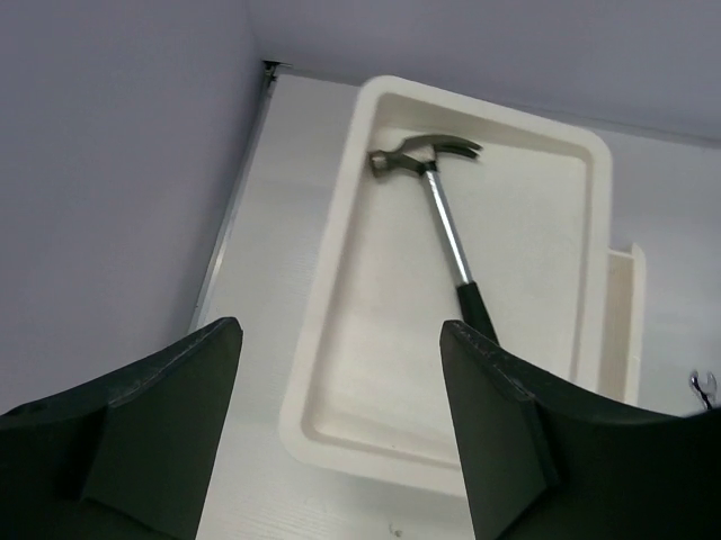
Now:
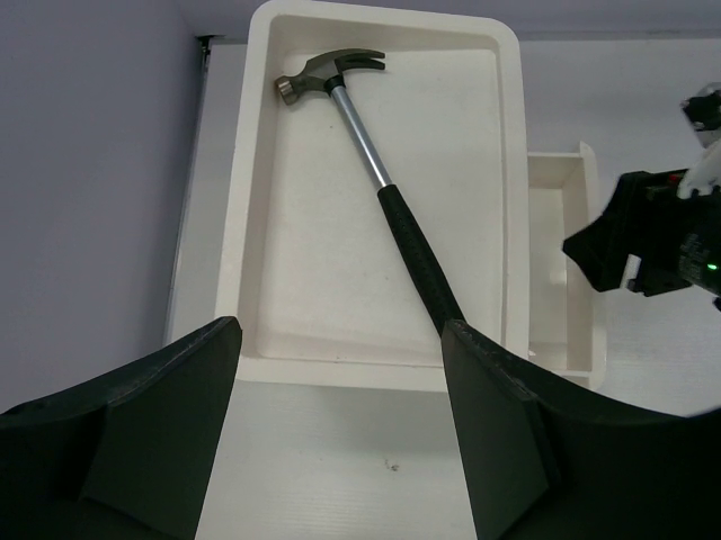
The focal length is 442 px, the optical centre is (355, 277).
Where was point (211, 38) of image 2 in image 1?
[278, 65]
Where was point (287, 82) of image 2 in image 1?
[383, 158]
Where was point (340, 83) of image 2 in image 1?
[434, 168]
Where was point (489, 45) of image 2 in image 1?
[582, 155]
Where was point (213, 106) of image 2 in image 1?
[270, 133]
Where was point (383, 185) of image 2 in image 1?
[464, 280]
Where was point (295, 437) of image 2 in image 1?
[303, 484]
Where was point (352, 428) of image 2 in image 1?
[361, 484]
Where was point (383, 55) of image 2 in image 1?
[479, 148]
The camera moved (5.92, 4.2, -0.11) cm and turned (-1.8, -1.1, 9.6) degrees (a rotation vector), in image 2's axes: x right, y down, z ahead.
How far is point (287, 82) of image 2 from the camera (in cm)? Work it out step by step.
Same point in image 1: (383, 158)
Lens distortion: small
Without the rotation = (383, 158) rotated by (1.8, 1.1, -9.6) degrees = (370, 139)
Shift in x = 370 − 287 = 83 px
Pixels from centre = 370 − 355 = 15 px
Depth = (focal length × move right − pixels from centre × move ahead) / shift = (442 × 5.92 − 15 × (-0.11)) / 83 = (2616.64 − (-1.65)) / 83 = 2618.29 / 83 = 31.5 cm
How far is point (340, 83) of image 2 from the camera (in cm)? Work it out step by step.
Same point in image 1: (434, 168)
Lens distortion: small
Without the rotation = (434, 168) rotated by (1.8, 1.1, -9.6) degrees = (423, 140)
Shift in x = 423 − 340 = 83 px
Pixels from centre = 423 − 355 = 68 px
Depth = (focal length × move right − pixels from centre × move ahead) / shift = (442 × 5.92 − 68 × (-0.11)) / 83 = (2616.64 − (-7.48)) / 83 = 2624.12 / 83 = 31.6 cm
